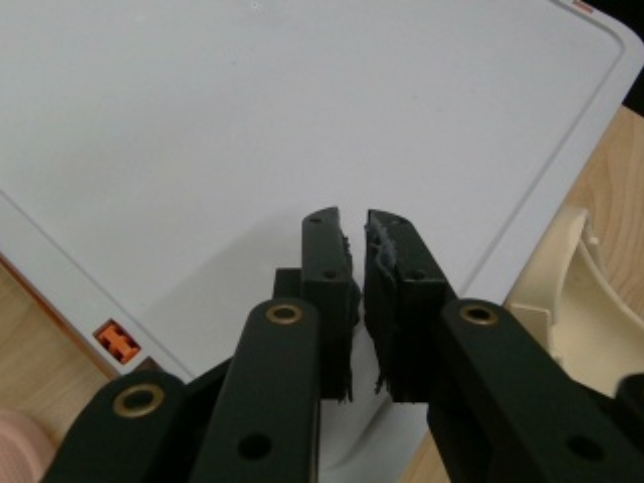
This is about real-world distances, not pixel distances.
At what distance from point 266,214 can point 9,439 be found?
21.5 centimetres

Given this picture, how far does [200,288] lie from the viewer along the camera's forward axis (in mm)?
95

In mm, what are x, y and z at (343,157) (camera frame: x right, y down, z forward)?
(6, -25, 133)

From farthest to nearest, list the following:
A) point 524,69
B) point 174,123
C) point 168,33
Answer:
point 524,69, point 168,33, point 174,123

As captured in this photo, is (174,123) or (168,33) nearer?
(174,123)

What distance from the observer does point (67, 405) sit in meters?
0.232

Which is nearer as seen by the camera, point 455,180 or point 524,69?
point 455,180

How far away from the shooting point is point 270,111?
0.138m

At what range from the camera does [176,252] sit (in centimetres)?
10.8

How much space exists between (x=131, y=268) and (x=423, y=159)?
9.1 centimetres

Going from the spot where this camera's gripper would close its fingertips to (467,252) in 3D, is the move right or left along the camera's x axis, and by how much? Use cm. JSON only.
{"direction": "right", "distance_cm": 3.4}

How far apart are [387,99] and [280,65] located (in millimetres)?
39

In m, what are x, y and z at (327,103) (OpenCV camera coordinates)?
(0.002, -0.046, 0.144)

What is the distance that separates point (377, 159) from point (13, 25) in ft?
0.412

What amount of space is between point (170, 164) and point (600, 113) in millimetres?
153

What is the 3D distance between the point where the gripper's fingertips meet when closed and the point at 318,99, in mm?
59

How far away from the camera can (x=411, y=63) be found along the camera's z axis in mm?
163

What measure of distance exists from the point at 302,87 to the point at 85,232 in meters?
0.082

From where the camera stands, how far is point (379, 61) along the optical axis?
0.161 metres

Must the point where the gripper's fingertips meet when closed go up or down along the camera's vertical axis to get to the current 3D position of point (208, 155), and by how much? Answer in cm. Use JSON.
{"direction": "up", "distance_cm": 2.7}

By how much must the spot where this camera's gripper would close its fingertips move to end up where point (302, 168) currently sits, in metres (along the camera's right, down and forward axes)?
(-0.012, -0.023, 0.014)

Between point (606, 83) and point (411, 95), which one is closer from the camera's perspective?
point (411, 95)

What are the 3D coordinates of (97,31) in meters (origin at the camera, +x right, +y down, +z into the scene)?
(-0.075, -0.070, 0.143)

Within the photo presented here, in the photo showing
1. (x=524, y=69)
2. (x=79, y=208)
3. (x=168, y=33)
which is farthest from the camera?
(x=524, y=69)

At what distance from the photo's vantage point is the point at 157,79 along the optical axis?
13.7 centimetres

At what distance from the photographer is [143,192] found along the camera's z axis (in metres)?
0.115

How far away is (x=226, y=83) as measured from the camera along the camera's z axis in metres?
0.141
